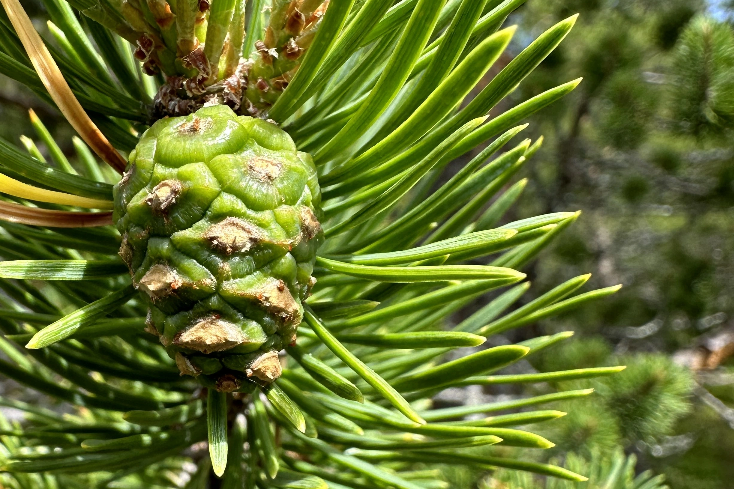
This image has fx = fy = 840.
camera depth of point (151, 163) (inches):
4
